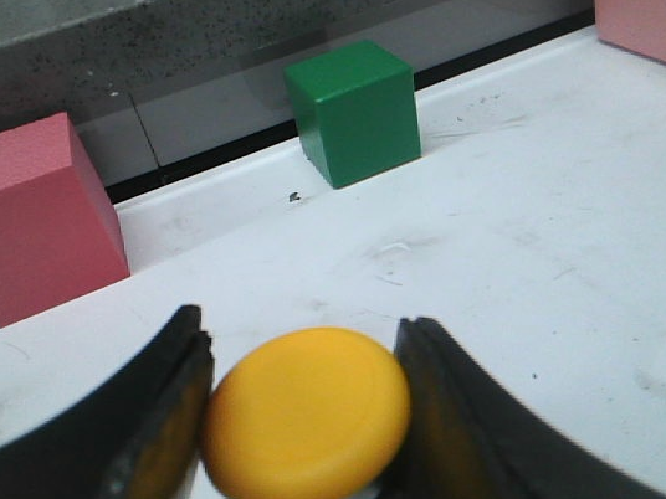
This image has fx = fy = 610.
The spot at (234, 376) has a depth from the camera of 4.4 in.
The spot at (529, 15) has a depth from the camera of 14.3 in.
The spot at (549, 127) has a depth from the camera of 11.9 in.
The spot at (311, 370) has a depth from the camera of 4.3 in.
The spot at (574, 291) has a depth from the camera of 8.5 in.
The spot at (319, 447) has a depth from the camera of 3.8 in.
